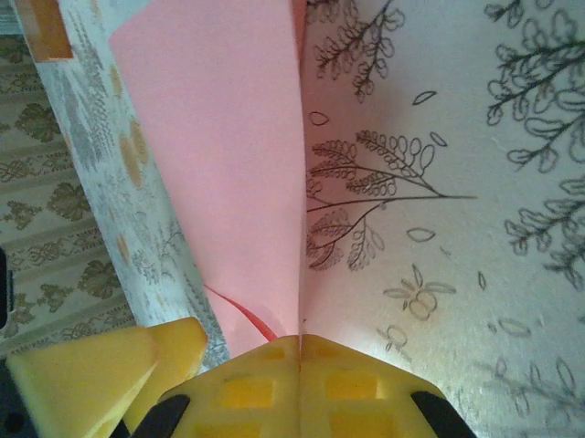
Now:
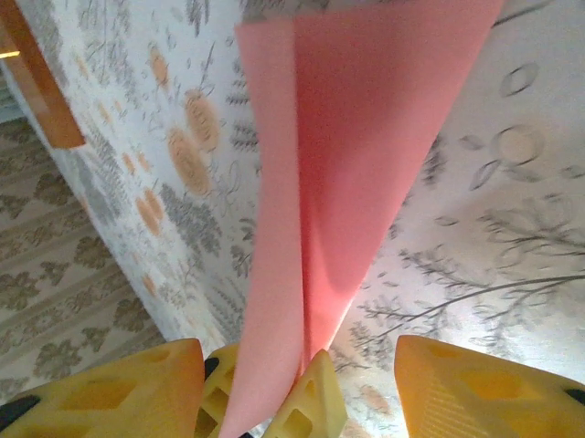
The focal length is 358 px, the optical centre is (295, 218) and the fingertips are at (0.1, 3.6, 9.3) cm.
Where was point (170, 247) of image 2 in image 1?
[151, 205]
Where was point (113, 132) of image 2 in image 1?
[102, 34]
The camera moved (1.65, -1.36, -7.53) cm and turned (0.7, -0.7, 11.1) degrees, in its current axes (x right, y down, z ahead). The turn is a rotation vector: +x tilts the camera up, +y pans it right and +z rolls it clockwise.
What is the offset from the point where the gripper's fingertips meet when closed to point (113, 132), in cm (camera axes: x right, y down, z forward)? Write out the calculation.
Same point in image 1: (102, 34)
Lens distortion: small
Corrected for the turn = (102, 34) rotated by (-0.7, 0.7, -11.1) degrees = (78, 80)
Parallax in y = 80 - 132 = -52 px
Pixels from centre = 80 - 218 = -138 px
Depth = (focal length · move down - pixels from centre · move ahead) / parallax = (358 · (-1.36) - (-138) · (-7.53)) / (-52) = (-486.88 - 1039.14) / (-52) = -1526.02 / (-52) = 29.3 cm
Right of the camera ≈ -15.0 cm
Down from the camera ≈ -7.1 cm
From the fingertips = (right, down, depth) - fingertips = (-15.0, -7.1, 29.3) - (0.1, 3.6, 9.3) = (-15.1, -10.7, 20.0) cm
If I closed now, would that point be between the fingertips? no
